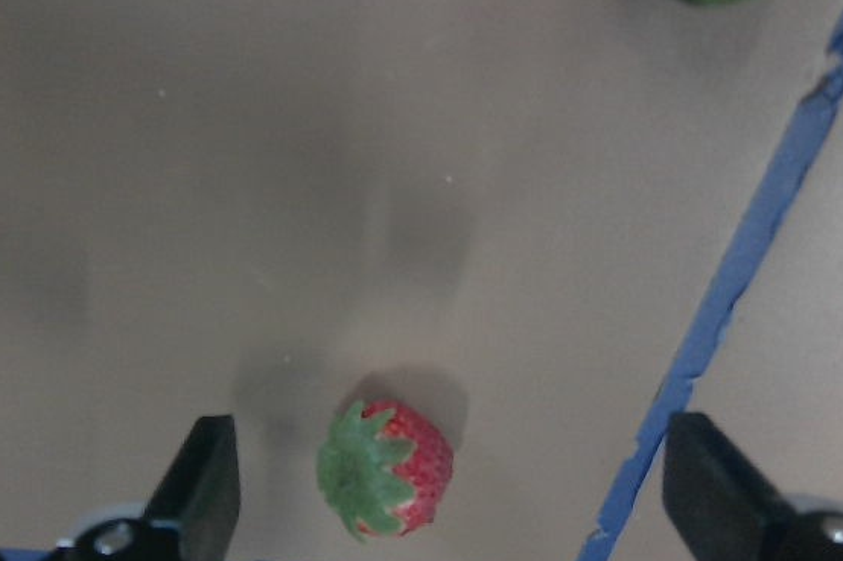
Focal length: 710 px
Prompt: I need to center on the strawberry @ <382, 459>. Shift left or right? Tell me briefly.
Response: From what I can see, left.

